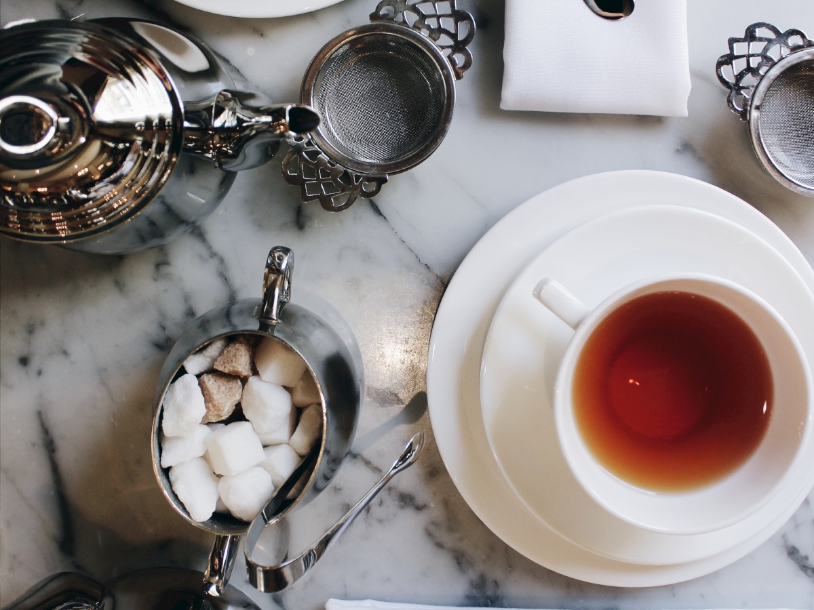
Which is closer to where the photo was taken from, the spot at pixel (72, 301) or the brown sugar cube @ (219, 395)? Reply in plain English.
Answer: Should be the brown sugar cube @ (219, 395).
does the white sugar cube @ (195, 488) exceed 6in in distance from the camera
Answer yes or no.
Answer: yes
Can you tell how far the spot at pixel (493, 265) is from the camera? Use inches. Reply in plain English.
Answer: The camera is 13.3in from the spot at pixel (493, 265).
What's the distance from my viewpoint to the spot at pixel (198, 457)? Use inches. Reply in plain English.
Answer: I'd say 12.7in.
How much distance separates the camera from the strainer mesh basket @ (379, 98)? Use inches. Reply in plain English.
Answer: Depth: 14.1in.
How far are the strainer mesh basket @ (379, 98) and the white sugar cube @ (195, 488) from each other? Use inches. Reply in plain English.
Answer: About 6.9in apart.
